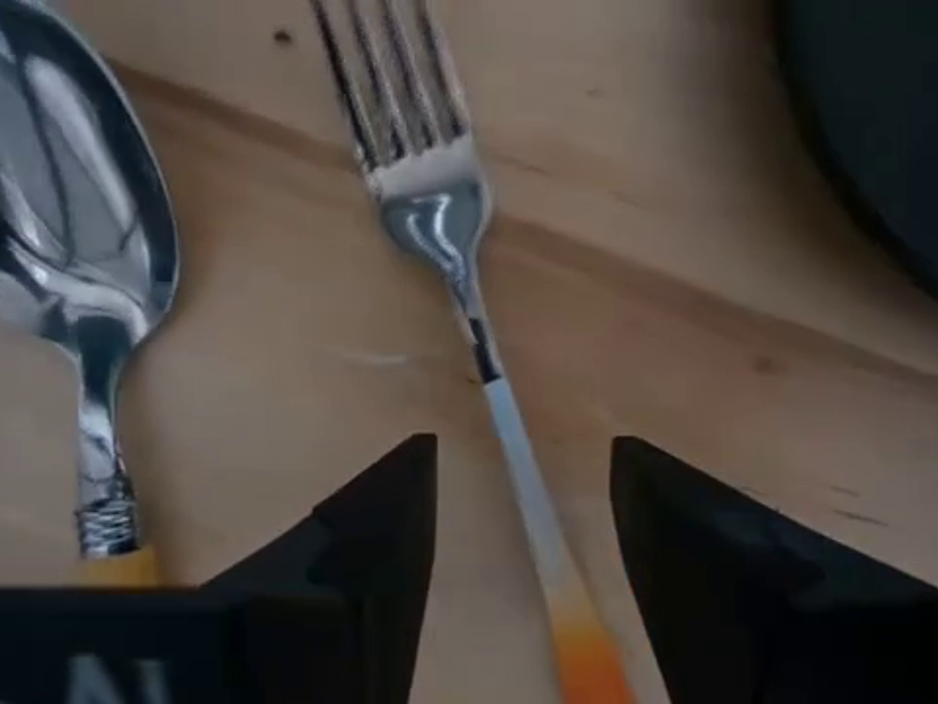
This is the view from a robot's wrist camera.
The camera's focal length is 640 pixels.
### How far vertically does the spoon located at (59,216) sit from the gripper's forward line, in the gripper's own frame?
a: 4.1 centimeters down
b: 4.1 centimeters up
b

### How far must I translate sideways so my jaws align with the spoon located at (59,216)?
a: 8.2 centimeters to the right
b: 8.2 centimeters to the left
b

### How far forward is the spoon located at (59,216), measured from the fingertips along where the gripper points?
1.4 centimeters.

